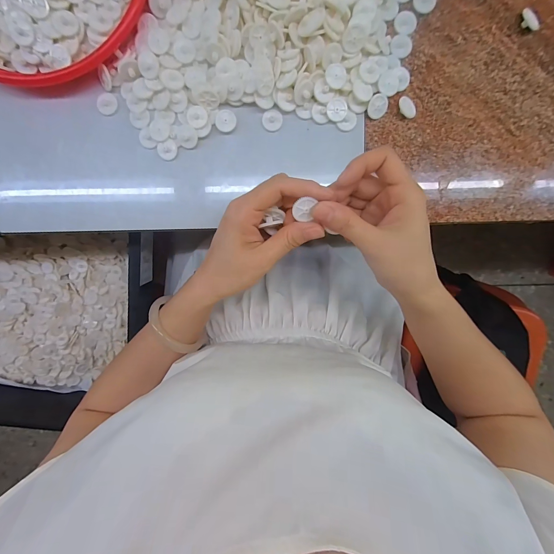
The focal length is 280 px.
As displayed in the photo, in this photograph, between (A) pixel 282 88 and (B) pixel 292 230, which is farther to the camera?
(A) pixel 282 88

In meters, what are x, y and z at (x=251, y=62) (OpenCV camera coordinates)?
(-0.026, -0.213, 0.264)

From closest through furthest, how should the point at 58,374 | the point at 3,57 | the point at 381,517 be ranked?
the point at 381,517
the point at 3,57
the point at 58,374

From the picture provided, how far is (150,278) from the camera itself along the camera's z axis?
0.480 m

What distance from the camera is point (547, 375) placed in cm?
116.0

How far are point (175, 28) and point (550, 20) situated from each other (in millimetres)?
371

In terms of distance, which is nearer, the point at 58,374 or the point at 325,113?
the point at 325,113

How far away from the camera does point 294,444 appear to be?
182 millimetres

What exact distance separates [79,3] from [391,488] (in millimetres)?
462

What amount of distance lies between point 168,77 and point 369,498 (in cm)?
36.8

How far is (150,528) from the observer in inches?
6.19

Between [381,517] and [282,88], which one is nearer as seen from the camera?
[381,517]

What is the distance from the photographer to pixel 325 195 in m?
0.218

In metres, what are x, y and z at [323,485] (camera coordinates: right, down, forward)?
(0.026, 0.119, 0.169)

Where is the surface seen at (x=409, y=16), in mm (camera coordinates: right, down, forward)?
(132, -262, 270)

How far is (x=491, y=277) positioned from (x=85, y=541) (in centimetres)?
129.9

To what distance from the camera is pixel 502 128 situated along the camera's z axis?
0.290m

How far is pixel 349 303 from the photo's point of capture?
35.7 centimetres

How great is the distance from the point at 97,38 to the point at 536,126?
452 millimetres

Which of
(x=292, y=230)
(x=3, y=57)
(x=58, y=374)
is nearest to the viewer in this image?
(x=292, y=230)

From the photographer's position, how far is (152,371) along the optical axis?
0.929ft

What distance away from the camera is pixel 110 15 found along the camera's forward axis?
253 millimetres

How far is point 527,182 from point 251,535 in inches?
15.40
